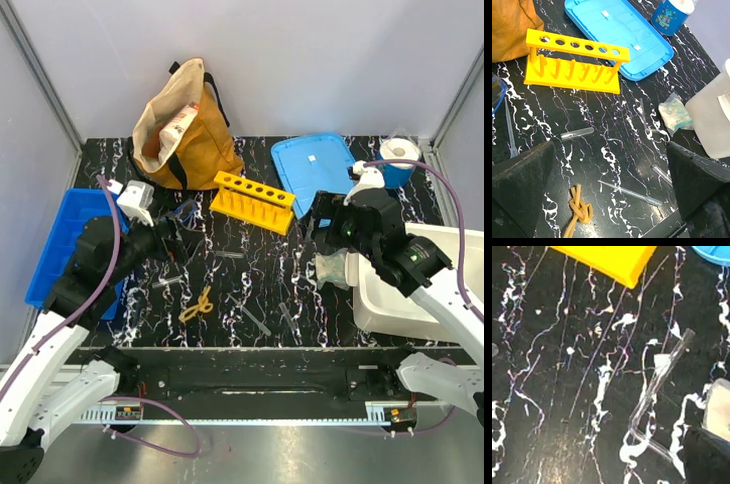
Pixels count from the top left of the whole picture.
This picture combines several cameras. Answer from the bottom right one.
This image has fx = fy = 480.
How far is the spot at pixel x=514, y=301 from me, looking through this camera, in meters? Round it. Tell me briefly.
Measured from the camera, the spot at pixel x=514, y=301 is 0.44 meters away.
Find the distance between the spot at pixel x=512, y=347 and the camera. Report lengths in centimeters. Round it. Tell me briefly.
The distance between the lens and the spot at pixel x=512, y=347 is 43 centimeters.
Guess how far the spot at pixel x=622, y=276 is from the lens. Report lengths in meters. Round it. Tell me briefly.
Along the camera's viewing axis, the spot at pixel x=622, y=276 is 0.41 meters out.
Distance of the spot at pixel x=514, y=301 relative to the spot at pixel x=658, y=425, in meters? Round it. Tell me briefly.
distance from the spot at pixel x=658, y=425 to the spot at pixel x=514, y=301 is roughly 0.17 meters
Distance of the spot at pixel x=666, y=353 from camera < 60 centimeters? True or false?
true
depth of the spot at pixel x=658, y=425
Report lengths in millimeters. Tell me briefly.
The z-distance from the camera to the spot at pixel x=658, y=425 is 391 millimeters.
